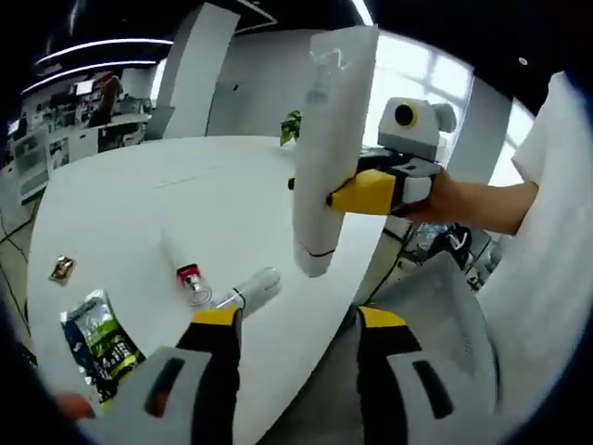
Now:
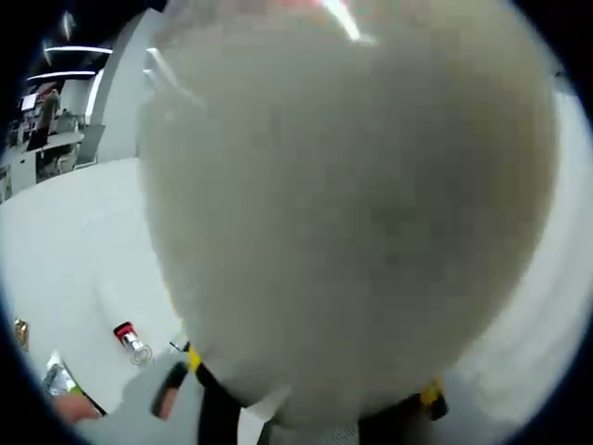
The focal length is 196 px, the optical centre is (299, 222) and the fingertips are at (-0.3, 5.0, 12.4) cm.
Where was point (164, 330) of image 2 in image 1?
[229, 276]
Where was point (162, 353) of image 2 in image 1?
[222, 298]
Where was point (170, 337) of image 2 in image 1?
[235, 284]
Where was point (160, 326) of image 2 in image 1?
[226, 272]
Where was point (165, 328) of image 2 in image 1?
[231, 275]
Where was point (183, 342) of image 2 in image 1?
[249, 288]
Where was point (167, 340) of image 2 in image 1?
[230, 286]
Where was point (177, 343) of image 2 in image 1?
[241, 290]
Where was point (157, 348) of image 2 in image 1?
[217, 292]
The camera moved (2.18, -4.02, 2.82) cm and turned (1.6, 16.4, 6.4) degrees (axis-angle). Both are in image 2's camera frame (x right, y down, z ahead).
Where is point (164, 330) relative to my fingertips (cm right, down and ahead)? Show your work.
In image 1: (229, 276)
Lens distortion: too large to triangulate
Depth ~ 21.5 cm
Right of the camera ~ -21.1 cm
Down from the camera ~ 16.8 cm
Offset = (right, down, depth) - fingertips = (-21.1, 16.8, 21.5) - (-0.3, 5.0, 12.4) = (-20.8, 11.8, 9.1) cm
Between the fingers? no
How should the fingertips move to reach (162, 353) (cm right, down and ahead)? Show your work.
In image 1: (222, 298)
Lens distortion: too large to triangulate
Depth ~ 17.9 cm
Right of the camera ~ -19.7 cm
Down from the camera ~ 18.7 cm
Offset = (right, down, depth) - fingertips = (-19.7, 18.7, 17.9) - (-0.3, 5.0, 12.4) = (-19.4, 13.7, 5.5) cm
Between the fingers? no
